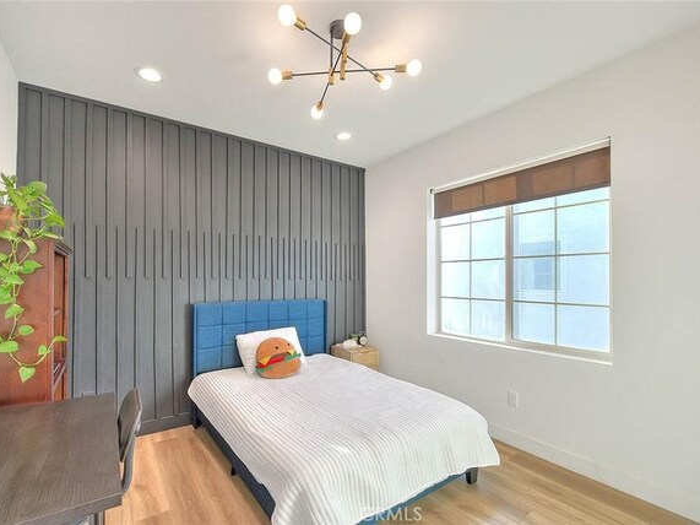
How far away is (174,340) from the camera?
2.90m

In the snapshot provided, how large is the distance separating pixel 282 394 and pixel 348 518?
107cm

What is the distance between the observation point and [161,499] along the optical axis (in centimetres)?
196

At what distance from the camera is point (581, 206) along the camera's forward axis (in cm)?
248

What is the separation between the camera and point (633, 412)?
6.97 ft

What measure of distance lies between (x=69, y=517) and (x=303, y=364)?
91.5 inches

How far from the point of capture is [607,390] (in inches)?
87.8

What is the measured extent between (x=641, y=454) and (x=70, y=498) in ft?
9.26

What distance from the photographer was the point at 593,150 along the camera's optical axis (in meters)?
2.35

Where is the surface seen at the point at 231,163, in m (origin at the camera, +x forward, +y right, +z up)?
(3.22, -1.16, 0.96)

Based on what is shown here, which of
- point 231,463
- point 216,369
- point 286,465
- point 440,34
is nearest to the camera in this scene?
point 286,465

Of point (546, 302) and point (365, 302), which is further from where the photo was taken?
point (365, 302)

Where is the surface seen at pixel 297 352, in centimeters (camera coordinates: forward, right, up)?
(302, -48, -81)

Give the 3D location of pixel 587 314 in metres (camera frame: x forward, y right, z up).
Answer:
(2.43, 1.67, -0.37)

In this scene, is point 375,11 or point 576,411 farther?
point 576,411

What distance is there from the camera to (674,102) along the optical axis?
6.52 feet

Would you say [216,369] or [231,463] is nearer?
[231,463]

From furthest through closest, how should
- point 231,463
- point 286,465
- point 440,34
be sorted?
point 231,463
point 440,34
point 286,465

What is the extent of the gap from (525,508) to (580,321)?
1.28 m

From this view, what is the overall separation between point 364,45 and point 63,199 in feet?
8.00

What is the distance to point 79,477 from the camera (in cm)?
93

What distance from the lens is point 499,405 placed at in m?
2.79

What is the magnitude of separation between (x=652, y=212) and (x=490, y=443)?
171 cm
